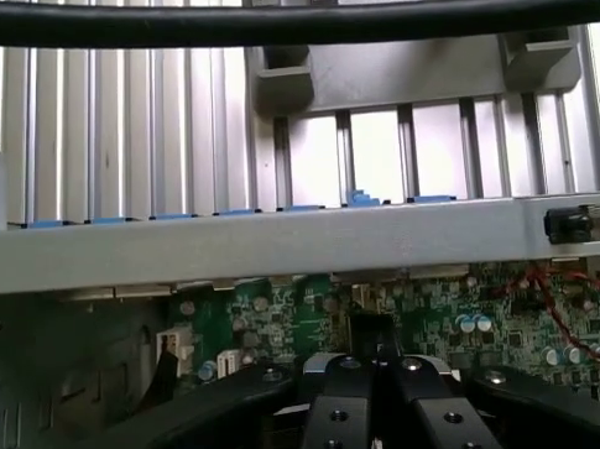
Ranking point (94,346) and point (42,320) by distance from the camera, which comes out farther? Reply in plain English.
Comparing point (94,346) with point (42,320), the object at greater depth is point (94,346).
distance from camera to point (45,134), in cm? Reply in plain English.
The camera's distance to point (45,134) comes out to 31.5cm.
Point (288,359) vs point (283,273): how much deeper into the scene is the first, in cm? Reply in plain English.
With point (283,273) set to zero depth, point (288,359) sits at 14.8cm.
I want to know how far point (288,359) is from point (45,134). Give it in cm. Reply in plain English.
Between point (288,359) and point (45,134), the distance is 20.8cm.
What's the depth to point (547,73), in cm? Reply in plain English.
Point (547,73) lies at roughly 28.8cm from the camera.
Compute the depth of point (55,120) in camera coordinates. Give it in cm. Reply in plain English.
The scene depth at point (55,120) is 31.6cm.
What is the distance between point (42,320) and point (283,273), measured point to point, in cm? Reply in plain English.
Between point (42,320) and point (283,273), the distance is 10.2cm.
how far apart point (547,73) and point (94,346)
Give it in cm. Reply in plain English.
Taking depth into account, point (547,73) and point (94,346) are 29.2cm apart.
